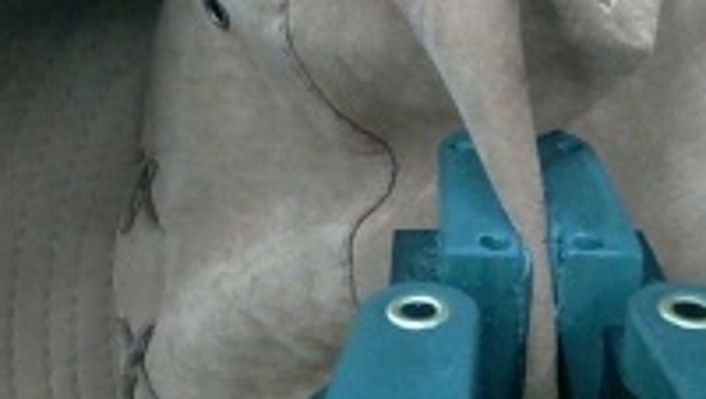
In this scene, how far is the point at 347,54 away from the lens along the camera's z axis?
0.455 feet

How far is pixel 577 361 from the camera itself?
0.271 ft

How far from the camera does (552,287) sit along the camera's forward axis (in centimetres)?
8.5

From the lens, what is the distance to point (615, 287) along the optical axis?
0.080 meters

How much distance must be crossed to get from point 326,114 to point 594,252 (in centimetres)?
8.0

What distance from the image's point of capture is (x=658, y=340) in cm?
6.8

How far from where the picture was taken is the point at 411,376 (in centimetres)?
6.6

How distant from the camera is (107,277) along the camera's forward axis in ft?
0.634

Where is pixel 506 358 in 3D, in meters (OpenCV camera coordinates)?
(0.017, 0.017, 0.083)

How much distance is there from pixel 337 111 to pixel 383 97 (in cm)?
1.1

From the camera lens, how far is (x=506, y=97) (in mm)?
92

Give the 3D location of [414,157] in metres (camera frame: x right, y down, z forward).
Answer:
(0.012, -0.008, 0.149)

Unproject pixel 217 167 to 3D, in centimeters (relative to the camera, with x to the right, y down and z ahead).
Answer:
(-2.9, -0.7, 16.9)

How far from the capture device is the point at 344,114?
151mm
